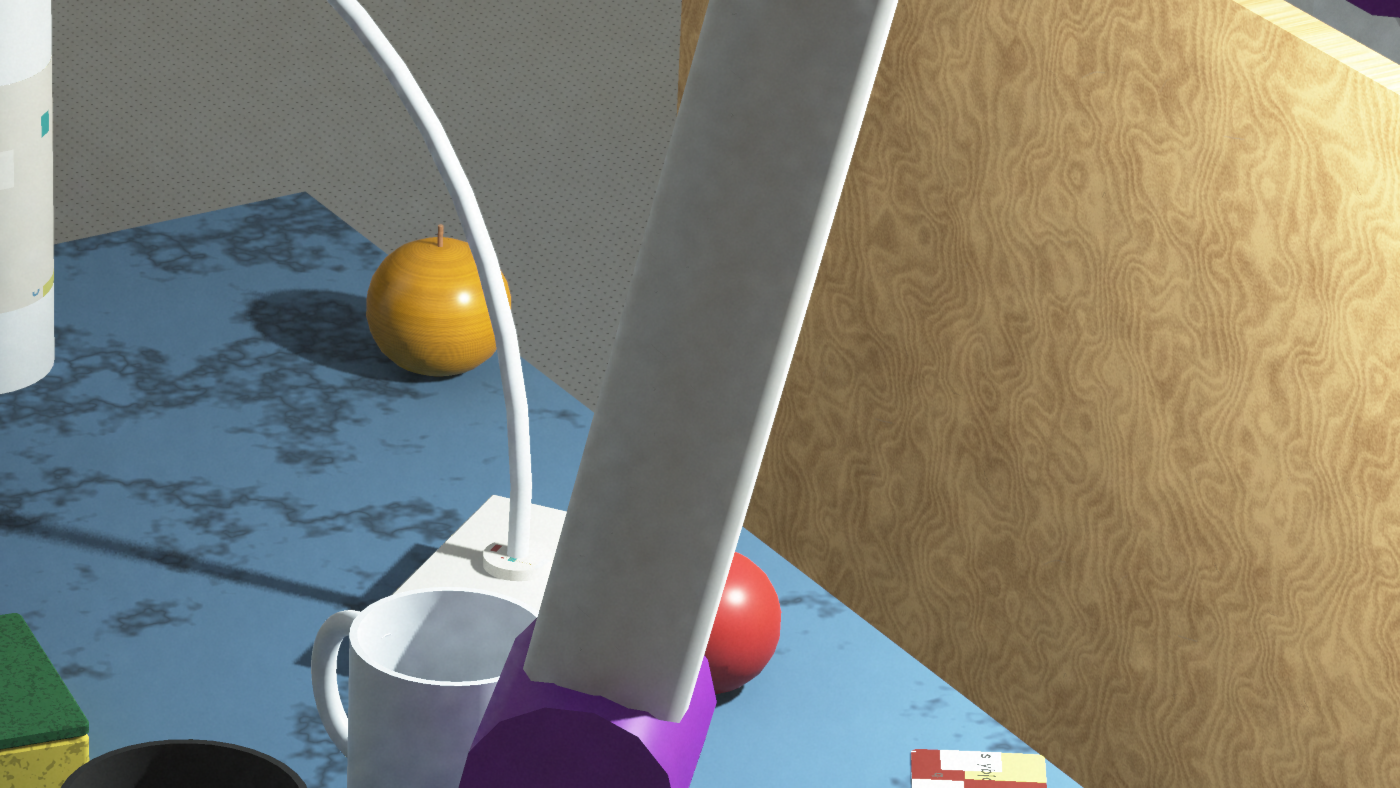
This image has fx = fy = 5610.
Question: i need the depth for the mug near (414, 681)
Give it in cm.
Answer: 211

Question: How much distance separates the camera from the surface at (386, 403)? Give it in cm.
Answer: 253

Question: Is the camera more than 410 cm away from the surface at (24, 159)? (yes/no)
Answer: No

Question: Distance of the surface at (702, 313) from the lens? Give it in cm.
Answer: 188

